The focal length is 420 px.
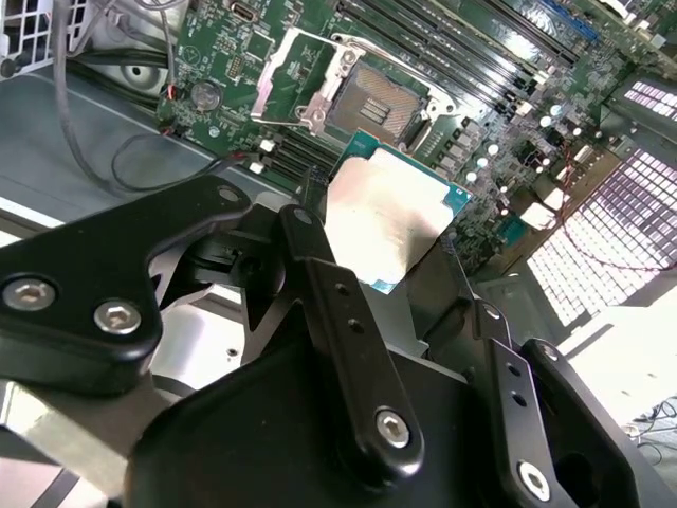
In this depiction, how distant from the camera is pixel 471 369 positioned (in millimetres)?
100

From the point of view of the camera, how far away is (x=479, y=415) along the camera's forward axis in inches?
3.30

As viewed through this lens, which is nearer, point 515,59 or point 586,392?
point 586,392

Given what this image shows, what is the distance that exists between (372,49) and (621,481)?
27.4cm

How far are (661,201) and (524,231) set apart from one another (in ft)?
0.349

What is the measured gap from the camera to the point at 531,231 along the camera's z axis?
0.346 meters

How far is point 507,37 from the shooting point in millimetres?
278

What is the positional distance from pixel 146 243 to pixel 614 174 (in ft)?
1.055

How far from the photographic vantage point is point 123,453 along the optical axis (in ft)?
0.184

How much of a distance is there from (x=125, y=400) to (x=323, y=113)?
10.71 inches

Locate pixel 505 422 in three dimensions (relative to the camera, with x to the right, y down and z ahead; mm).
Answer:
(31, 32, 77)

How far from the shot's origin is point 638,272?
0.248 m

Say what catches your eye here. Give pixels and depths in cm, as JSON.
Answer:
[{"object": "flat silvery-grey square cpu", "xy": [386, 227], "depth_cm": 14.9}]

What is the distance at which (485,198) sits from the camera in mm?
349

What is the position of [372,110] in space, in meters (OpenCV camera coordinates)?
(0.026, -0.103, 0.306)

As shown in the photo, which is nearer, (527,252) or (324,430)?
(324,430)

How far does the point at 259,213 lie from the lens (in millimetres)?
116

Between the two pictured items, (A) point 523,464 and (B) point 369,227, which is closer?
(A) point 523,464
